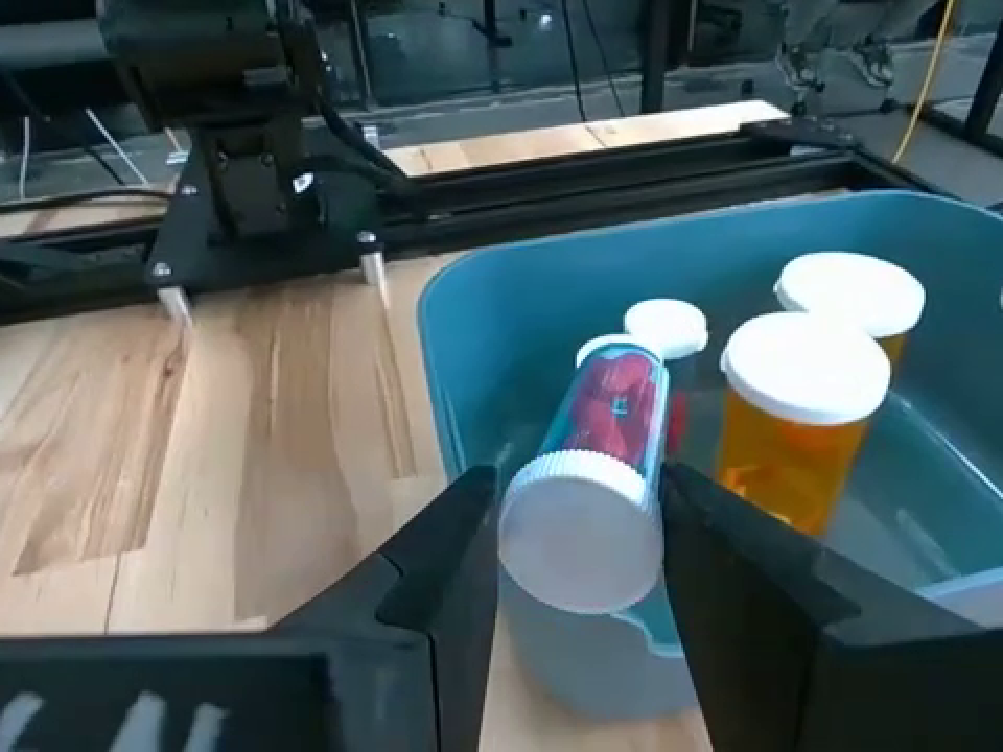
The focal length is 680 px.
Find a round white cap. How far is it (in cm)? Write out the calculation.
Position in the image: (805, 366)
Opposite edges: (728, 342), (885, 394)
Apparent size = sqrt((885 - 728)^2 + (394 - 342)^2) = 165 px
Actual size ≈ 4.5 cm
Depth = focal length * actual size / apparent size = 680 * 4.5 / 165 = 18.5 cm
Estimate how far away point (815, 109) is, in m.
2.964
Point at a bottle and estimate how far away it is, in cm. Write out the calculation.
Position in the image: (581, 529)
Opposite edges: (517, 472), (655, 477)
Apparent size = sqrt((655 - 517)^2 + (477 - 472)^2) = 138 px
Actual size ≈ 2.1 cm
Depth = focal length * actual size / apparent size = 680 * 2.1 / 138 = 10.3 cm
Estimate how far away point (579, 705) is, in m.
0.185
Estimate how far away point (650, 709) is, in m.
0.180
